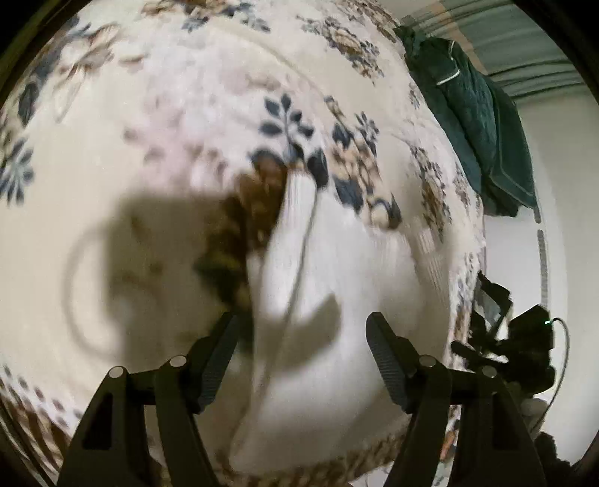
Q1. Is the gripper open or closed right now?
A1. The gripper is open, with a clear gap between its two fingers.

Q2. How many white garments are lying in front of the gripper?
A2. There is one white garment in front of the gripper.

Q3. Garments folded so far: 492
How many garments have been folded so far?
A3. So far, 492 garments have been folded.

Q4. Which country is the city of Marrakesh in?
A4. Marrakesh is in Morocco.

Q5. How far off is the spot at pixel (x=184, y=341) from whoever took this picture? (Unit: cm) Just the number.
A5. 14.4

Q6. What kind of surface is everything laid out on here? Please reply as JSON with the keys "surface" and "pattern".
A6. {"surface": "fabric cover", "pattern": "floral"}

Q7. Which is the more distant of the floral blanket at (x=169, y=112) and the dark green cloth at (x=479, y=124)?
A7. dark green cloth

